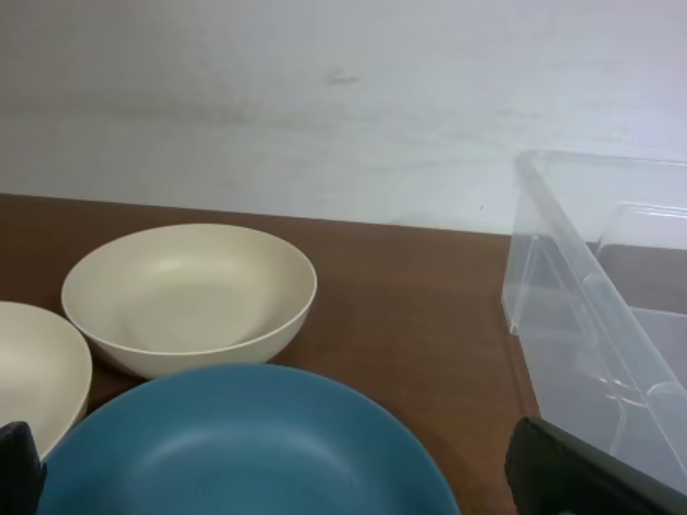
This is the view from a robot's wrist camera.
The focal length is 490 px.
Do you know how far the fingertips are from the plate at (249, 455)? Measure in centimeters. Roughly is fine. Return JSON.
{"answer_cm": 21}
